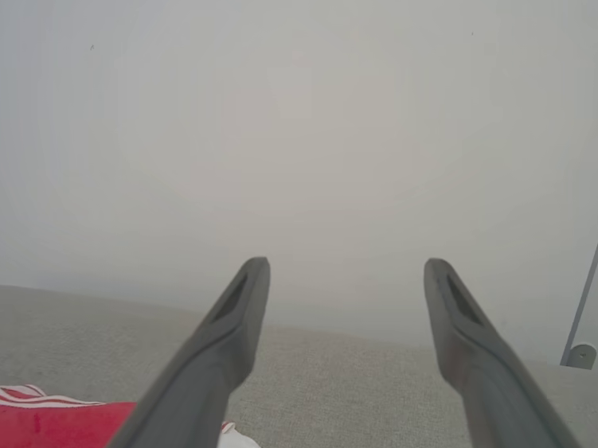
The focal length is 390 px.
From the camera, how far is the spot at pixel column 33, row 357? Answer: 46.2 centimeters
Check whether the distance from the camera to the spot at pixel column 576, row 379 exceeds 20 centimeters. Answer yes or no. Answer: Yes
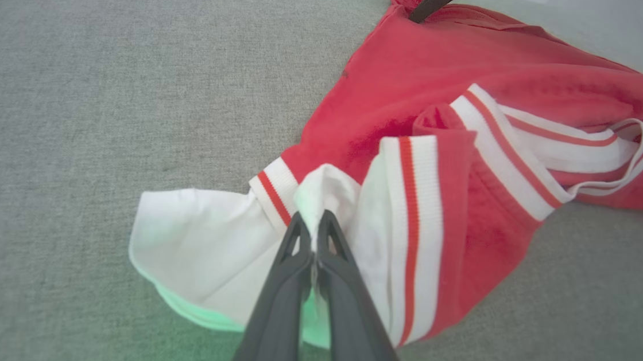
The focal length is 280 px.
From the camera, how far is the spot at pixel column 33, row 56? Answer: 15.5 centimeters
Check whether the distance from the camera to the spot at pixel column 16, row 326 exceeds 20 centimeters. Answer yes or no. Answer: No
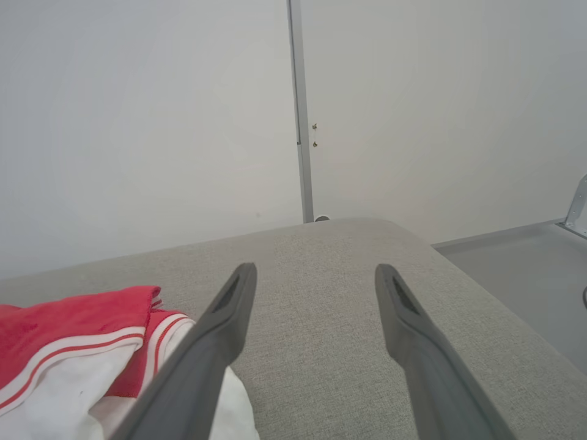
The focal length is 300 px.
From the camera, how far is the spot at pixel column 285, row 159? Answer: 64.2 centimeters
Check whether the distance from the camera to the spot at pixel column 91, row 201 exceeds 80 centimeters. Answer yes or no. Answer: No
